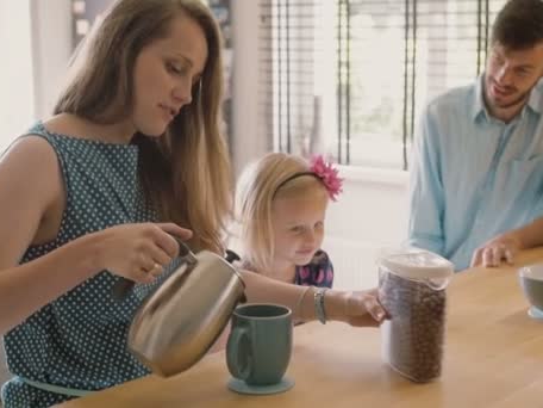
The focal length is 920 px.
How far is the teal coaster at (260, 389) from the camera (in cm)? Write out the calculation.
Endpoints: (227, 386), (293, 385)
True size ~ 8.6 cm
Size in the image = sqrt((293 - 227)**2 + (386 - 385)**2) = 66 px
Distance from the camera = focal length * true size / size in the image = 920 * 8.6 / 66 = 119.9 cm
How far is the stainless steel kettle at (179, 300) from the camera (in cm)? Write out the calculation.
Endpoints: (221, 256), (149, 370)
True size ~ 16.6 cm
Size in the image = sqrt((221 - 149)**2 + (370 - 256)**2) = 135 px
Distance from the camera = focal length * true size / size in the image = 920 * 16.6 / 135 = 113.1 cm
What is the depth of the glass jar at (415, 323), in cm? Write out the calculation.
Endpoints: (420, 248), (405, 378)
True size ~ 17.8 cm
Size in the image = sqrt((420 - 405)**2 + (378 - 248)**2) = 131 px
Distance from the camera = focal length * true size / size in the image = 920 * 17.8 / 131 = 125.0 cm
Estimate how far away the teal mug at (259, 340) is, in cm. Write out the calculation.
Endpoints: (259, 303), (259, 386)
True size ~ 10.7 cm
Size in the image = 386 - 303 = 83 px
Distance from the camera = focal length * true size / size in the image = 920 * 10.7 / 83 = 118.6 cm
